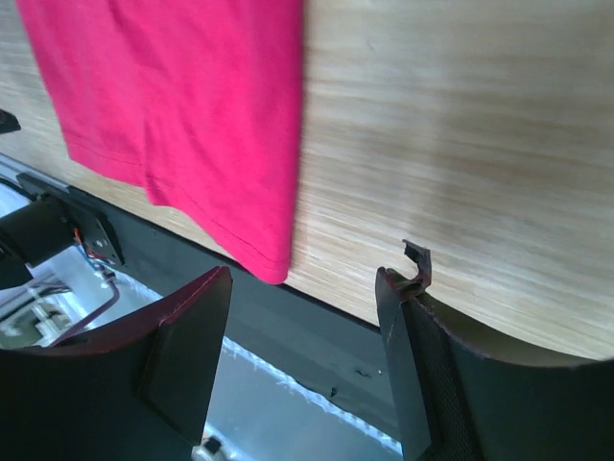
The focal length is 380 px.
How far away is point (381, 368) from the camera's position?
22.8cm

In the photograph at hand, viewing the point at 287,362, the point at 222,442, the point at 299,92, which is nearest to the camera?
the point at 299,92

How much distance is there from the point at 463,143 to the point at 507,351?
7.8 cm

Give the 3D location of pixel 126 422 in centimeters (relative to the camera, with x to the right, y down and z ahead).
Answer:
(-3.3, 3.5, 6.8)

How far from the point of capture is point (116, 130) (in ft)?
0.820

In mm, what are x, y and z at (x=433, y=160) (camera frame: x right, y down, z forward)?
(45, -25, 136)

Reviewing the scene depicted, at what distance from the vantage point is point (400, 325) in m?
0.113

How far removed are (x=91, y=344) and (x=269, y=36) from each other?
0.409 feet

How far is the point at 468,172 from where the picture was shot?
0.428ft

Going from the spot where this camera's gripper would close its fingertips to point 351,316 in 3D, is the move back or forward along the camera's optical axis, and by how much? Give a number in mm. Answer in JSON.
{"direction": "forward", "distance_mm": 73}

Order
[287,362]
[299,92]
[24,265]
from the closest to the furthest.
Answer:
1. [299,92]
2. [287,362]
3. [24,265]

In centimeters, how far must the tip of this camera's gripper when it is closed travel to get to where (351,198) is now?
4.4

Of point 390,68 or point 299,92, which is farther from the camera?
point 299,92

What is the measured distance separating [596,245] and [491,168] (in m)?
0.040

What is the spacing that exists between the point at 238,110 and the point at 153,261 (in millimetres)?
239

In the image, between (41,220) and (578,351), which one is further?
(41,220)

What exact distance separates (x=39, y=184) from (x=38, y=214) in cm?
6.0

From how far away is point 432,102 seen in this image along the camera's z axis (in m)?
0.124

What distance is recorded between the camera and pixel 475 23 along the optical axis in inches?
4.13

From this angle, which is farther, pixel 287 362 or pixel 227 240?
pixel 287 362

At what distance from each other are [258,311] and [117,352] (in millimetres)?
223

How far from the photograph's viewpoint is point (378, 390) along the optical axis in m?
0.242

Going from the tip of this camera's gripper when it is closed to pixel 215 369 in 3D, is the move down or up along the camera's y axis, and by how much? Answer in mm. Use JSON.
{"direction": "down", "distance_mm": 30}

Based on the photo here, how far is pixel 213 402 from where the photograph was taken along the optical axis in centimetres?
53.3

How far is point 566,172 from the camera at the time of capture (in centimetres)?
11.2

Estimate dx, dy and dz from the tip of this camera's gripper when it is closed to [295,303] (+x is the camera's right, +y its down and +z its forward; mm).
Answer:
(-6, 30, 98)

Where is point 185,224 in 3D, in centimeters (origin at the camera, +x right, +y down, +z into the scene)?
(-9.3, -0.4, 28.5)
